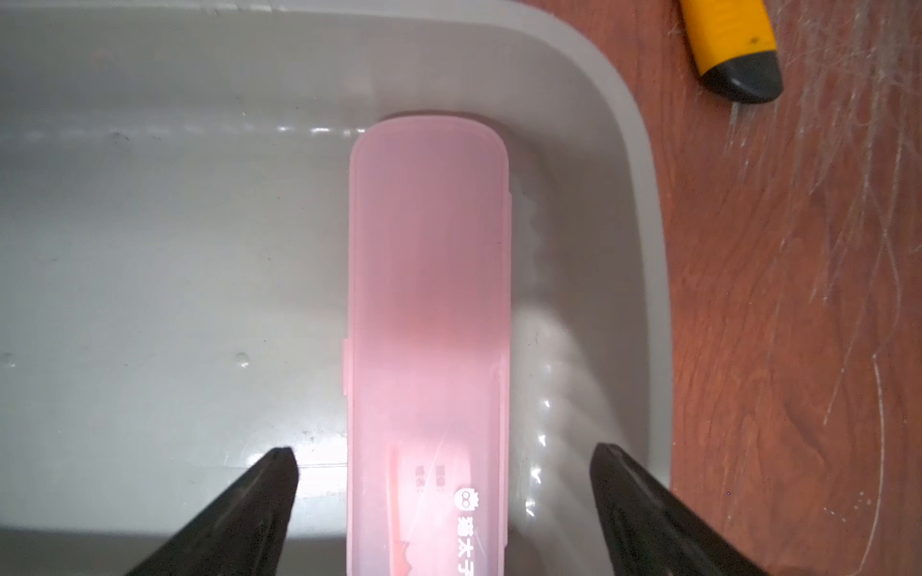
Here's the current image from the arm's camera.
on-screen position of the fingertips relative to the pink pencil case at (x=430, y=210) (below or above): below
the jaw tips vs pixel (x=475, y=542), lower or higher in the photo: higher
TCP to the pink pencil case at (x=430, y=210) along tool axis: 6 cm
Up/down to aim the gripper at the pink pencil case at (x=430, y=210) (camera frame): up
